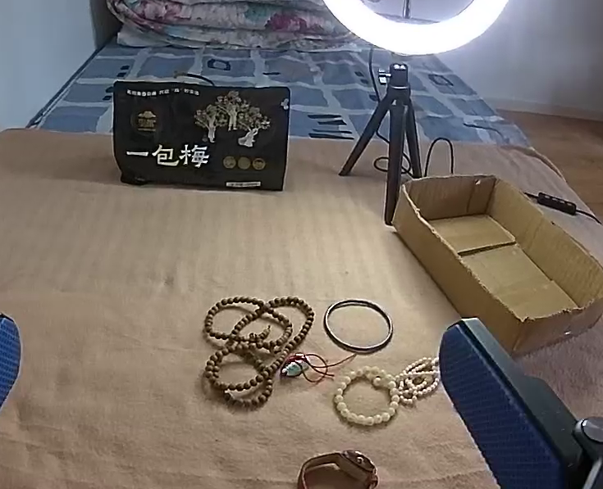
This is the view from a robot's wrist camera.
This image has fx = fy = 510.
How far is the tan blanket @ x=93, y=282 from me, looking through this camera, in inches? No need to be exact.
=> It's about 20 inches away.
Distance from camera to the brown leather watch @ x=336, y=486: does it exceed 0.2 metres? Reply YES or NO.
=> YES
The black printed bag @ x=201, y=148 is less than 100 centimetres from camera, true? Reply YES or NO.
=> YES
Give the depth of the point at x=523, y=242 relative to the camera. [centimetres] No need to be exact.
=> I'd say 63 centimetres.
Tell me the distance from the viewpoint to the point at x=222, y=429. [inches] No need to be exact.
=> That's 15 inches.
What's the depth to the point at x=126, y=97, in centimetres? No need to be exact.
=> I'd say 61 centimetres.
